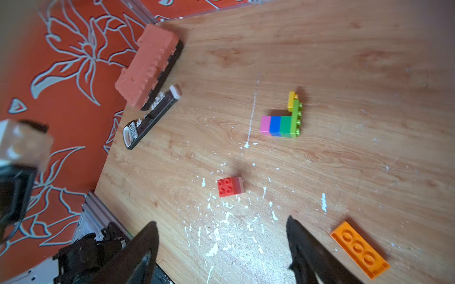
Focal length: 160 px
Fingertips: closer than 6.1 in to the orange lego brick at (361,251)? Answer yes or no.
No.
